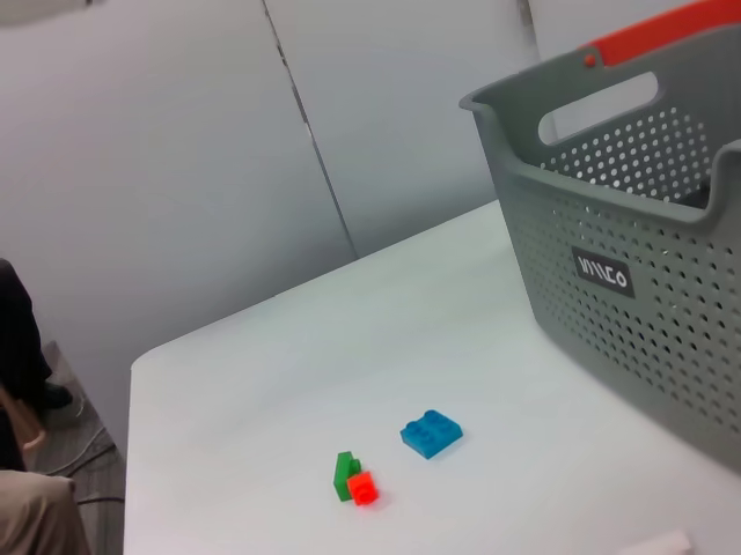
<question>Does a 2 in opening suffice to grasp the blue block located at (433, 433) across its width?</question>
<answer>yes</answer>
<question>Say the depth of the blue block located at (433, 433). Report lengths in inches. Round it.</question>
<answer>~19 in</answer>
